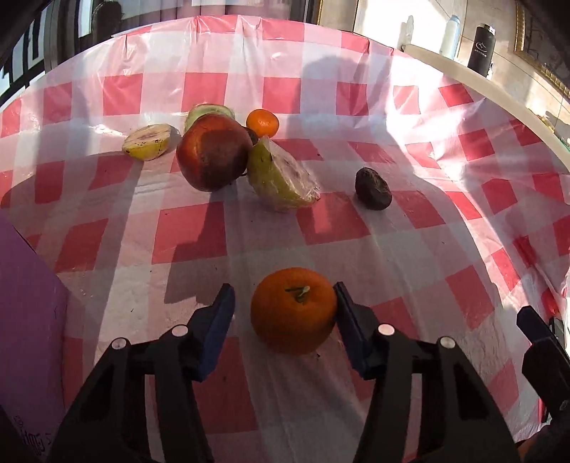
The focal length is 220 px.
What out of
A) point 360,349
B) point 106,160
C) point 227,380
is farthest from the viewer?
point 106,160

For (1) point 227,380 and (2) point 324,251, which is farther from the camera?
(2) point 324,251

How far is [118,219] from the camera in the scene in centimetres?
15.4

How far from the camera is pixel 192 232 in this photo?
0.155 m

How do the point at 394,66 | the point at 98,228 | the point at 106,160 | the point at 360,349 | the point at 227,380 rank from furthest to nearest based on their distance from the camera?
1. the point at 394,66
2. the point at 106,160
3. the point at 98,228
4. the point at 227,380
5. the point at 360,349

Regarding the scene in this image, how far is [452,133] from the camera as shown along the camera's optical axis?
26.3 centimetres

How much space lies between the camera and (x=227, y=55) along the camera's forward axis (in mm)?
194

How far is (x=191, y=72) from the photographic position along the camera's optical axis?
0.194m

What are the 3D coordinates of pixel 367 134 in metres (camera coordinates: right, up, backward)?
(0.130, 0.157, -0.302)

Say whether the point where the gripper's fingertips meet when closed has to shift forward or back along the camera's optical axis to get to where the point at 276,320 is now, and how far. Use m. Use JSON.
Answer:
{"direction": "back", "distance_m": 0.040}

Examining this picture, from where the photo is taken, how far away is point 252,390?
9.3 centimetres

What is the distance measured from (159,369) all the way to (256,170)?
130mm

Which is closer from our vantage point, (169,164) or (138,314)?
(138,314)

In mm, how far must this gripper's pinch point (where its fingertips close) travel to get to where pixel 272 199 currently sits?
62

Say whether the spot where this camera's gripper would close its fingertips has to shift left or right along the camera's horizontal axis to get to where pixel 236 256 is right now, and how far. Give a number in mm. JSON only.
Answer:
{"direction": "left", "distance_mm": 32}

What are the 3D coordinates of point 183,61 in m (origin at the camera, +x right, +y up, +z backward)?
(-0.120, 0.205, -0.180)

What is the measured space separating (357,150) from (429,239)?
154 millimetres

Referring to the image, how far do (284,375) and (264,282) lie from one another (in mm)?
54

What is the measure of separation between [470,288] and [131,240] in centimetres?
29.5

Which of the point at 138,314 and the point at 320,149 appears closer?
the point at 138,314

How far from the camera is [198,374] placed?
2.45 inches

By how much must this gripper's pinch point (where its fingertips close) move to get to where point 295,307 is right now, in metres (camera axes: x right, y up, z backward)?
(0.005, 0.003, 0.040)

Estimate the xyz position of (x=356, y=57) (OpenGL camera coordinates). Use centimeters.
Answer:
(10.6, 26.3, -23.3)

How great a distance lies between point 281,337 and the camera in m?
0.090

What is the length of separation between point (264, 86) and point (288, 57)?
0.178 ft

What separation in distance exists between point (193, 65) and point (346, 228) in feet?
0.833

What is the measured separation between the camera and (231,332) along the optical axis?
0.371 feet
